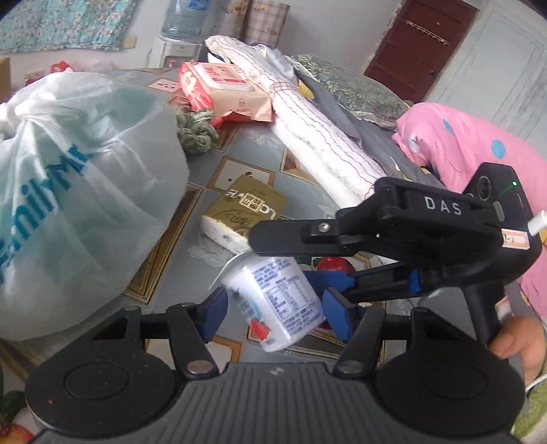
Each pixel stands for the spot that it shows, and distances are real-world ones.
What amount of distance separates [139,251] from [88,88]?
0.116 meters

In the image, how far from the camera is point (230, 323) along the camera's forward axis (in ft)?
0.570

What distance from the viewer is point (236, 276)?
6.02 inches

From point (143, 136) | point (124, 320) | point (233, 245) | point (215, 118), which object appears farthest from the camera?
point (215, 118)

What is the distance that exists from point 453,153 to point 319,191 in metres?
0.433

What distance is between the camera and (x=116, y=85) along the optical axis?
126 mm

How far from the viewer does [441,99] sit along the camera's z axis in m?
1.858

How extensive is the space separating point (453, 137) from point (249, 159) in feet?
1.762

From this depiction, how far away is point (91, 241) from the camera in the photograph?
0.110m

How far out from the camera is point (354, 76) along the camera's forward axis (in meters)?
0.637

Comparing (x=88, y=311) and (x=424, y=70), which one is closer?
(x=88, y=311)

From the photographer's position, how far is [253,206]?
0.679 feet

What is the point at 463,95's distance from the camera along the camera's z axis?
166.2 cm

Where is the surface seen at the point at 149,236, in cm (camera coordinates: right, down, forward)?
(-7.9, 0.2, 14.8)

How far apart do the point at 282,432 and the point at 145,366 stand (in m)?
0.040

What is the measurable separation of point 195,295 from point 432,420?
0.167 meters

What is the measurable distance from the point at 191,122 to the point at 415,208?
27.5cm

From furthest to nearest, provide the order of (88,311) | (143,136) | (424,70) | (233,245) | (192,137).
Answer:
(424,70) → (192,137) → (233,245) → (143,136) → (88,311)

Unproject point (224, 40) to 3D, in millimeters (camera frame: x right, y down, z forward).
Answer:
(-114, -435, 448)

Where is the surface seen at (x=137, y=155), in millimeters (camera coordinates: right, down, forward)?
(-86, -49, 139)

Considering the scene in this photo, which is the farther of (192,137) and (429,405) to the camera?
(192,137)

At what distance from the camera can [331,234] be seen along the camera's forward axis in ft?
0.417

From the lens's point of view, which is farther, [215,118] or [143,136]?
[215,118]
